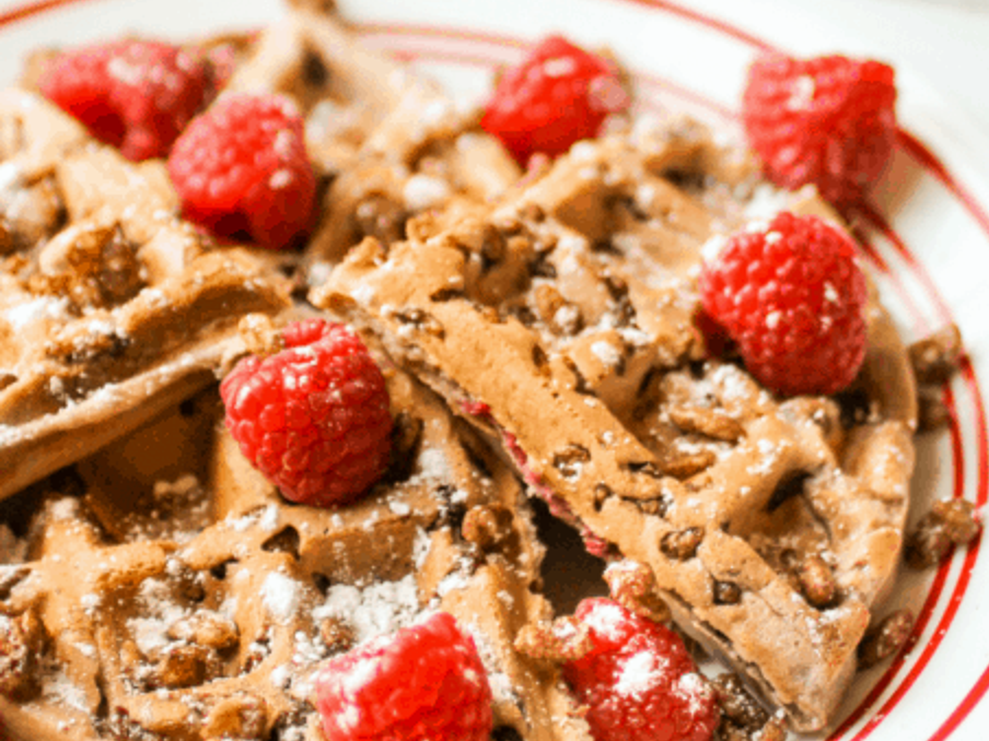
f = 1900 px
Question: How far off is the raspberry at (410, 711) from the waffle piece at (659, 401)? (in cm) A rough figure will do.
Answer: 7 centimetres

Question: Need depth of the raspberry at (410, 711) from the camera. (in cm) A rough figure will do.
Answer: 22 centimetres

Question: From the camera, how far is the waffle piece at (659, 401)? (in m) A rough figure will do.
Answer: 0.26 metres

